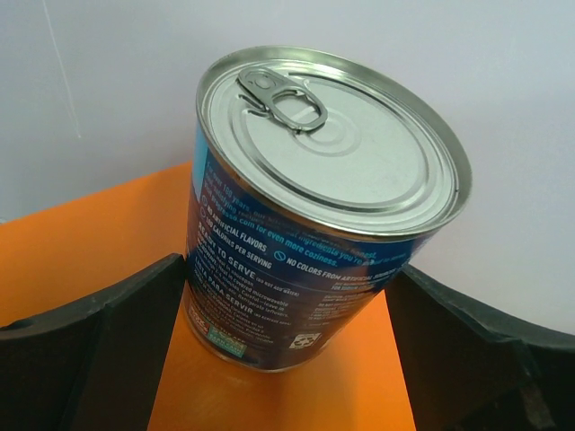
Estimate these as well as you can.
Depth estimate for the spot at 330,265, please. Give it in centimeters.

8.8 centimeters.

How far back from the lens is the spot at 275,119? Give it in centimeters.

9.8 centimeters.

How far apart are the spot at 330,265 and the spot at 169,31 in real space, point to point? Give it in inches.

9.6 inches.

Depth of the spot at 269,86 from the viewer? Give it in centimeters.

10.5 centimeters.

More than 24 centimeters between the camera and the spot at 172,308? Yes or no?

No.

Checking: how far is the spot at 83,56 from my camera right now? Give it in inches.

11.0 inches.

